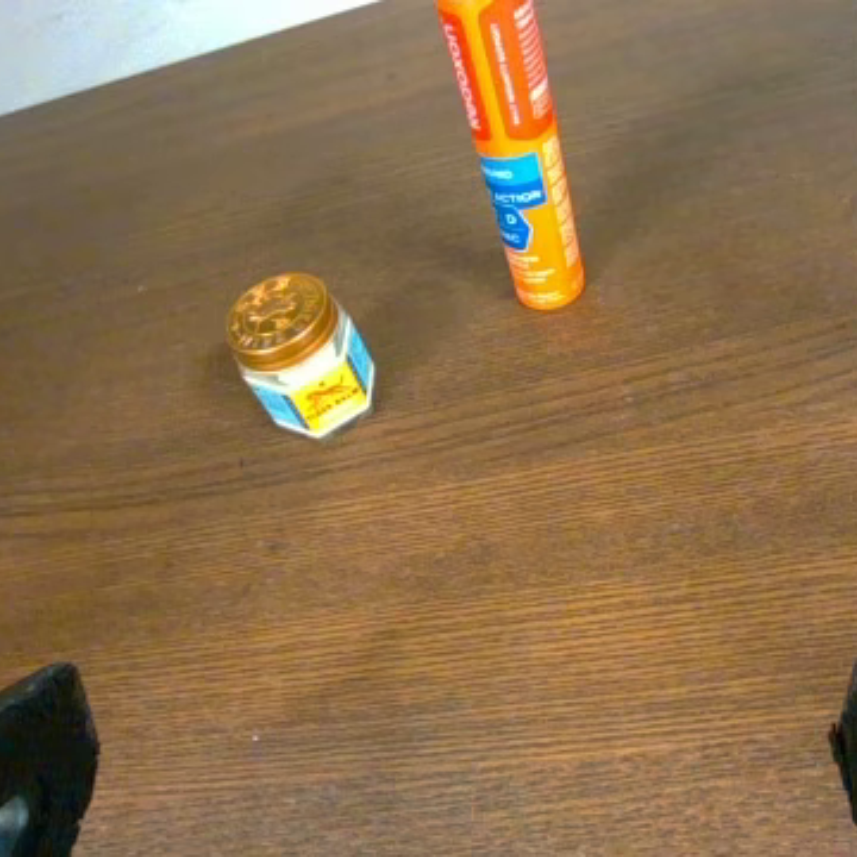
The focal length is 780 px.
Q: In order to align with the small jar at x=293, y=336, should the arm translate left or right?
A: Left.
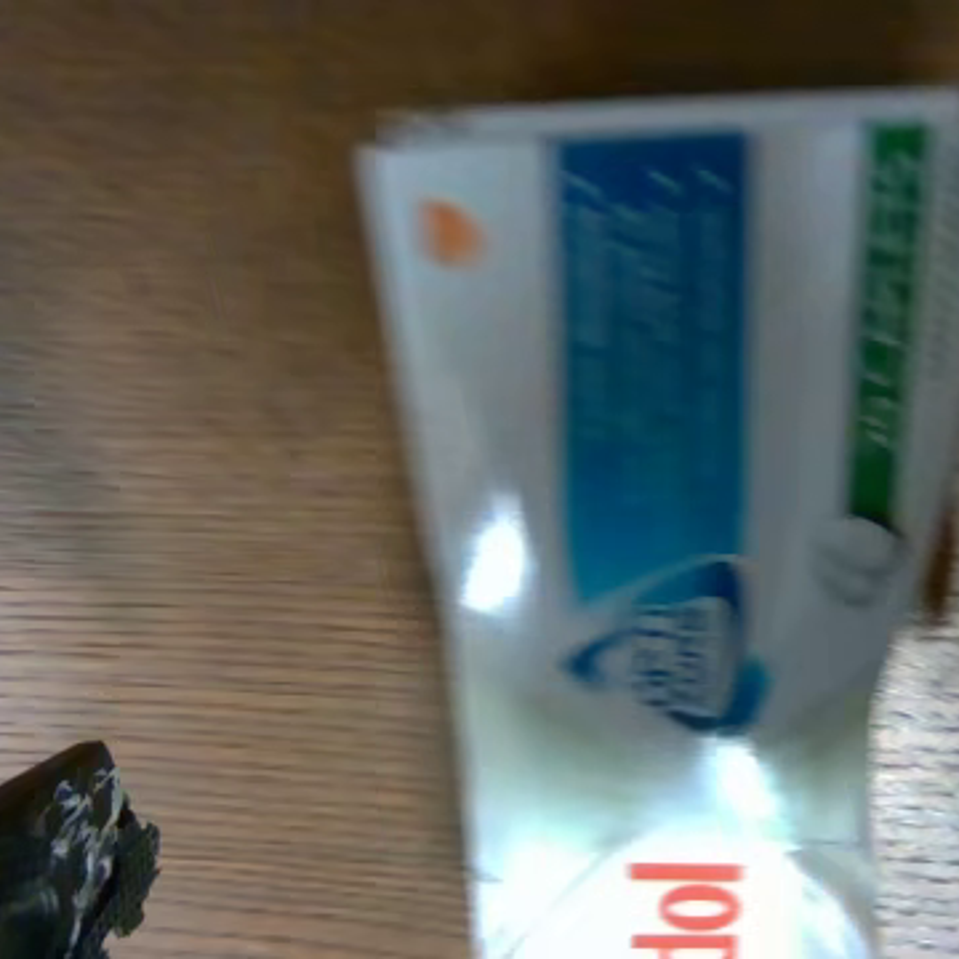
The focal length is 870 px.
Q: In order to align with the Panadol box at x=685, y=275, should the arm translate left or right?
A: Right.
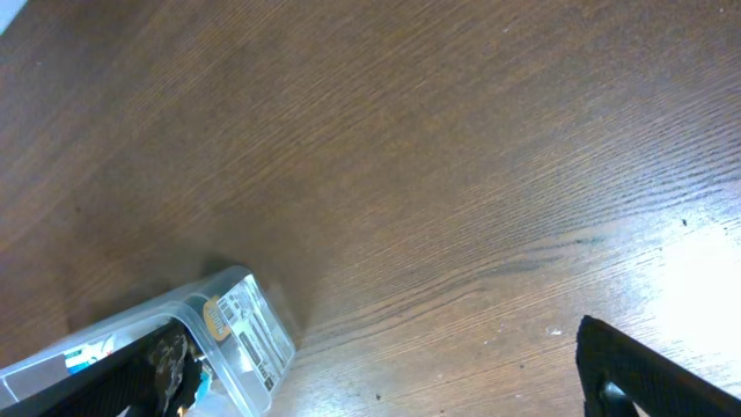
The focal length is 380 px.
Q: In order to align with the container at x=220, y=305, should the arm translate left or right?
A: Left.
